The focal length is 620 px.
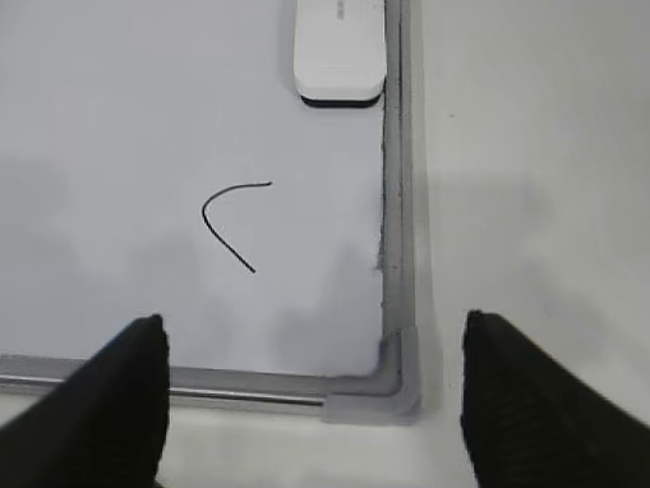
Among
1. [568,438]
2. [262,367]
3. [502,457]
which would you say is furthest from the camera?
[262,367]

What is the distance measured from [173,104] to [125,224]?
0.10 meters

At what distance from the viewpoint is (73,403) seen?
0.281ft

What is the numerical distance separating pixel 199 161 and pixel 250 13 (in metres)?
0.15

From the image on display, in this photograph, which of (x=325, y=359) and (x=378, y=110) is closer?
(x=325, y=359)

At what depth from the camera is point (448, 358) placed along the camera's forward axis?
337 mm

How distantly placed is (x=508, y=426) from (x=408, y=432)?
228 mm

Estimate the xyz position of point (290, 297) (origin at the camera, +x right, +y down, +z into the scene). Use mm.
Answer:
(-19, 29, 345)

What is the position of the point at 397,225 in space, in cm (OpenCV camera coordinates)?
(4.3, -1.1, 37.2)

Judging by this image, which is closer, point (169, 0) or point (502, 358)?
point (502, 358)

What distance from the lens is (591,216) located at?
0.39 m

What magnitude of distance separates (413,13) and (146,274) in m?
0.29

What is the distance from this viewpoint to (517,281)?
1.188 feet

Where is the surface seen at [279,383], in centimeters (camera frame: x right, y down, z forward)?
(-2.3, 7.0, 31.6)

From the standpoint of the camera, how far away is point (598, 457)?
75 millimetres

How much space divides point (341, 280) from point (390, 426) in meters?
0.08

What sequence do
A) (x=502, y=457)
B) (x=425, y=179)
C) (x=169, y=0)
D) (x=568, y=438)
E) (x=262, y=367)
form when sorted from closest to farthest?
1. (x=568, y=438)
2. (x=502, y=457)
3. (x=262, y=367)
4. (x=425, y=179)
5. (x=169, y=0)

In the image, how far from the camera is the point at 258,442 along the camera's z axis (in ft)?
1.02

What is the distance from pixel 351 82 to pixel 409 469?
9.54 inches

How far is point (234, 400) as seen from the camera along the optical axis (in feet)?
1.02

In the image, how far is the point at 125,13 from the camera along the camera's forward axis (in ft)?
1.55

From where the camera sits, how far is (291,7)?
1.573 ft

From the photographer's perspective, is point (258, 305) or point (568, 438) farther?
point (258, 305)
